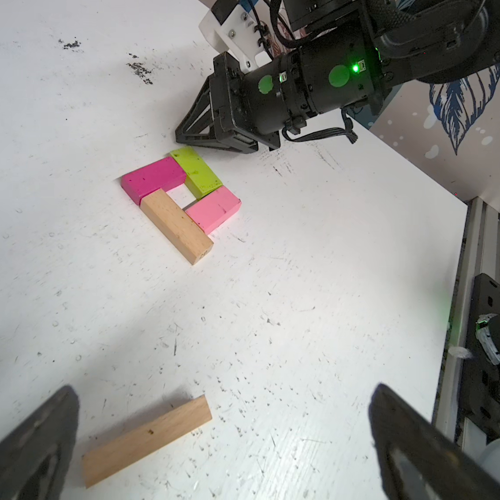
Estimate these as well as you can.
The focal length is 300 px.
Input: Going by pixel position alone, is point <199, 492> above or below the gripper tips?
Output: Below
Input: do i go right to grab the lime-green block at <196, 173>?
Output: No
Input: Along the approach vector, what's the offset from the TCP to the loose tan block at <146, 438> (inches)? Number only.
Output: 1.6
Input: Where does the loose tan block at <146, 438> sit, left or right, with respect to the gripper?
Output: left
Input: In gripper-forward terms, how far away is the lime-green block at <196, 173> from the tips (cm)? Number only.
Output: 24.9
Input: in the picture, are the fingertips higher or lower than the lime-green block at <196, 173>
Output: Lower
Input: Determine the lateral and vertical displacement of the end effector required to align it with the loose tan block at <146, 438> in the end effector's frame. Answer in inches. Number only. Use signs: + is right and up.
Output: [-1.7, -3.6]
